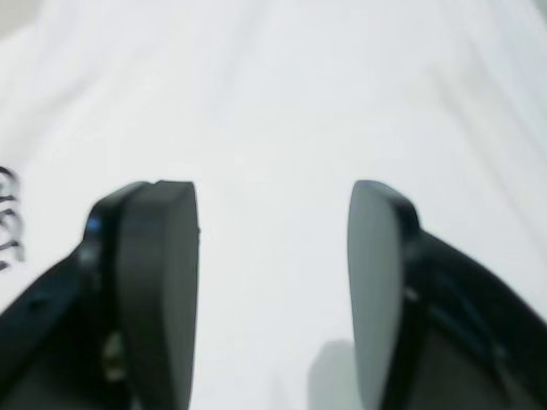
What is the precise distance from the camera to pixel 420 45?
0.748 feet

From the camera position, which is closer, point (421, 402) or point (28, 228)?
point (421, 402)

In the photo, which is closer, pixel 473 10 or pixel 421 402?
pixel 421 402

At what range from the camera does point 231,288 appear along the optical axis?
22.5cm

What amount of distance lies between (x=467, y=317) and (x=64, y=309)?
56mm

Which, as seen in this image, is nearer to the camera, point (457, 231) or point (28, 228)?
point (457, 231)

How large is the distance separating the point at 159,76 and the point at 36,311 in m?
0.213

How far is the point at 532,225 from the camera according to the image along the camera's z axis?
18.9 centimetres

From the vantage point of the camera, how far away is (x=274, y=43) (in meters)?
0.258

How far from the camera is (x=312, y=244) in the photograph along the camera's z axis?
218 millimetres

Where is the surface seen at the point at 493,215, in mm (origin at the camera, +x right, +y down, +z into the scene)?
(77, 4, 195)

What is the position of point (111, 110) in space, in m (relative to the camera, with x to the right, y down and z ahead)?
(-0.077, -0.045, 0.283)

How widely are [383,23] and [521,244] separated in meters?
0.108

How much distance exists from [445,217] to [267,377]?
8.7 centimetres

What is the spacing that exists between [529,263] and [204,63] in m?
0.167

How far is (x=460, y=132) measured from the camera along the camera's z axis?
0.690 ft

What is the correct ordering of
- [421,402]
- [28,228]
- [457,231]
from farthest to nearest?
[28,228] → [457,231] → [421,402]

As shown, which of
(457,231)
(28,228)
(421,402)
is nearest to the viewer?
(421,402)

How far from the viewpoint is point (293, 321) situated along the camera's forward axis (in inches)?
8.30

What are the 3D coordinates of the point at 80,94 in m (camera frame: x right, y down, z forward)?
(-0.096, -0.054, 0.295)

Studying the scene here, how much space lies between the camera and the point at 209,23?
10.95 inches

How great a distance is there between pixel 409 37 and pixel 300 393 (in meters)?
0.145

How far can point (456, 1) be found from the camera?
0.746 feet
